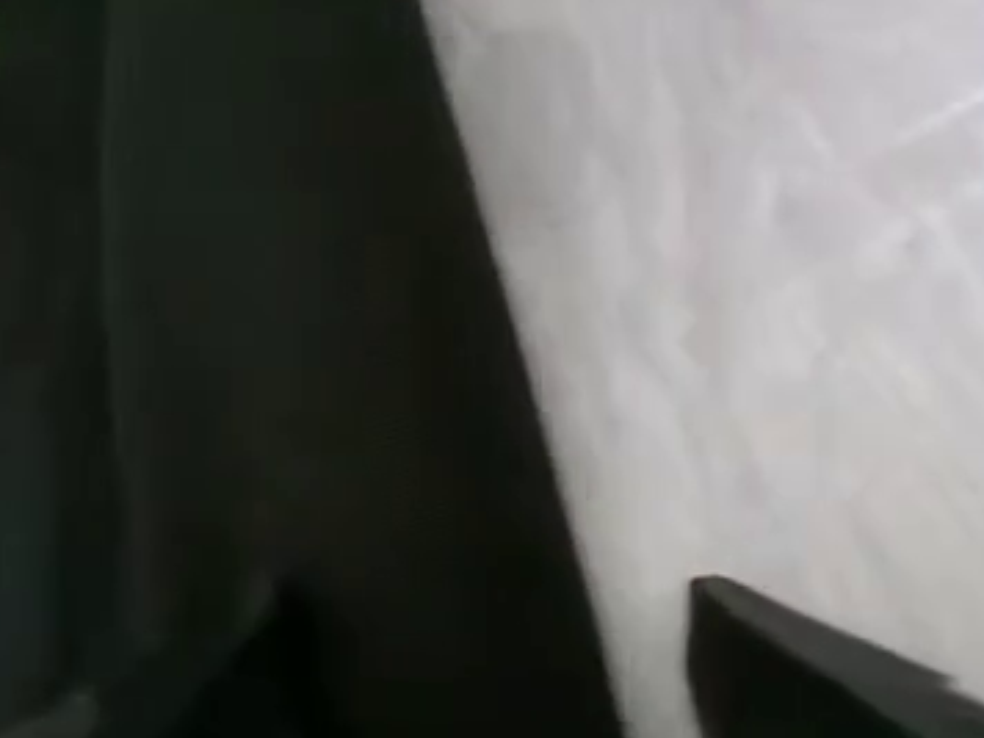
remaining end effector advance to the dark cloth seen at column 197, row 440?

0.031 m

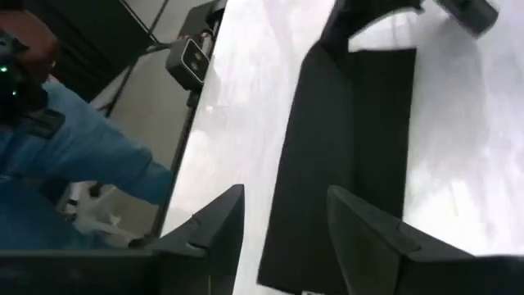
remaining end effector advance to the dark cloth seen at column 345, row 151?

0.118 m

